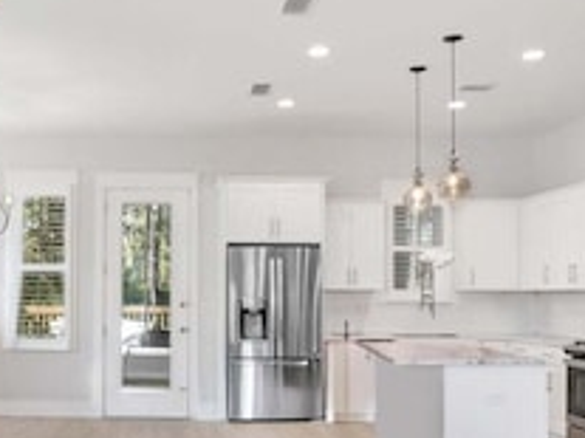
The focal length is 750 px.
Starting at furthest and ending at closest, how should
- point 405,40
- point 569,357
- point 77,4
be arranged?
1. point 569,357
2. point 405,40
3. point 77,4

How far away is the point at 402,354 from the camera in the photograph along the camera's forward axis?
497 centimetres

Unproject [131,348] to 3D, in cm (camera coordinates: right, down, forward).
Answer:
(-170, 136, 752)

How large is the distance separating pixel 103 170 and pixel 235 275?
178 cm

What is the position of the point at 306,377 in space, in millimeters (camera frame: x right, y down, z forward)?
(109, 1609, 7443)

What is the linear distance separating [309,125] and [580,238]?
105 inches

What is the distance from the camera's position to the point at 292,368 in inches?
293

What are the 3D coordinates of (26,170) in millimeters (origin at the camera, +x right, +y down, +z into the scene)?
(-2796, -490, 7612)

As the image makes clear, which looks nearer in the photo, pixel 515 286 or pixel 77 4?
pixel 77 4

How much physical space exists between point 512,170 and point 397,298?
1.88 m

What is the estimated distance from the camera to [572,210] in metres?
7.20

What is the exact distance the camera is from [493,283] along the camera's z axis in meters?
7.94

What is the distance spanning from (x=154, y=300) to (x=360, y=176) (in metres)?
2.54

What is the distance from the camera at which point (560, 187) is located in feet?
25.7

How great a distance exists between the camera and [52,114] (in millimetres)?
6870

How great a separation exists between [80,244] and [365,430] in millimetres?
3437

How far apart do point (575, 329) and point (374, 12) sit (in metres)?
4.23

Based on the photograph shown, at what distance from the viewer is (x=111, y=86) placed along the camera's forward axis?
6.06 meters

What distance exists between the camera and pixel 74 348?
24.4 feet

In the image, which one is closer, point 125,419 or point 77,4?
point 77,4

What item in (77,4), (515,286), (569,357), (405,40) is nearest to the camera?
(77,4)

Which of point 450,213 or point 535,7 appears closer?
point 535,7

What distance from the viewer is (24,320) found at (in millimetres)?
7401
